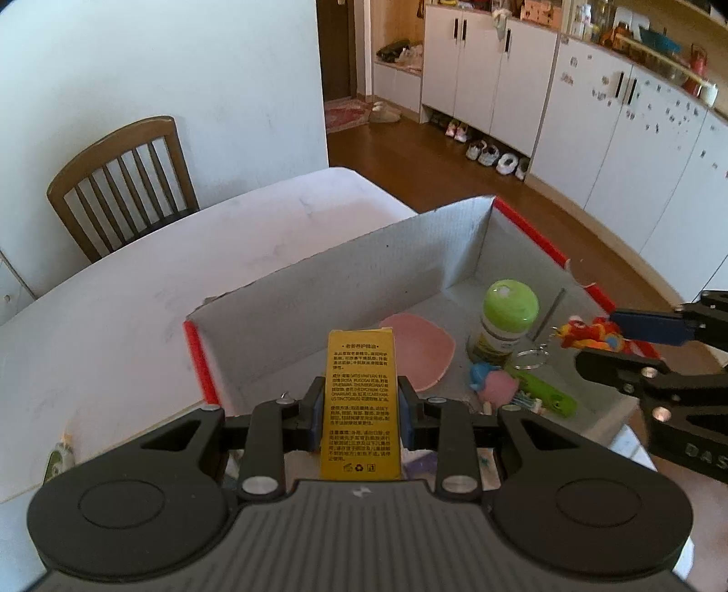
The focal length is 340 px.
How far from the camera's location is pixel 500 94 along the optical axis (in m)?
1.608

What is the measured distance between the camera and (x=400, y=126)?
2.329 meters

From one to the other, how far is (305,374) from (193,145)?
98.9 cm

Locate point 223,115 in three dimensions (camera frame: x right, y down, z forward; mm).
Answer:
(-445, -608, 919)

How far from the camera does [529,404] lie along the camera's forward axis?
0.250 meters

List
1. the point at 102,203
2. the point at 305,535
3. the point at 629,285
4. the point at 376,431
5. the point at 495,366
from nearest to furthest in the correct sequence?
the point at 305,535 → the point at 376,431 → the point at 495,366 → the point at 102,203 → the point at 629,285

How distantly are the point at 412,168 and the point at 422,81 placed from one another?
32.69 inches

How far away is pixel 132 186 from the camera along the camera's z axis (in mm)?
864

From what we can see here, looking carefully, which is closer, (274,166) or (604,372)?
(604,372)

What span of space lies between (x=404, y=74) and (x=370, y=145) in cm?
75.3

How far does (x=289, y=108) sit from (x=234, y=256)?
0.896m

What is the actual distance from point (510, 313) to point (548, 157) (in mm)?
1840

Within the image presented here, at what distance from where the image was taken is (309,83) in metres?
1.000

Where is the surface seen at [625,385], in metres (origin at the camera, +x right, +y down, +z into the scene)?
(0.120, 0.037, 0.117)

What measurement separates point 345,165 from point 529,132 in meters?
1.130

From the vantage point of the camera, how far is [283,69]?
2.996ft

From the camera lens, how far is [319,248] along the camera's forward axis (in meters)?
0.404

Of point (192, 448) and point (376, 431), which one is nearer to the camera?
point (192, 448)

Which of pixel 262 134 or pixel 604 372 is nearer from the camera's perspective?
pixel 604 372

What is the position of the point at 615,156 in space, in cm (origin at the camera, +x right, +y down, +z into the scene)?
(125.8, -72.3, 121.0)

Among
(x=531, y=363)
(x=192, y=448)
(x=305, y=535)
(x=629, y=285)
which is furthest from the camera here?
(x=629, y=285)

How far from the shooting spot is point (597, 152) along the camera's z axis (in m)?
1.289

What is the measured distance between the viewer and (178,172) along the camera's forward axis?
3.039ft
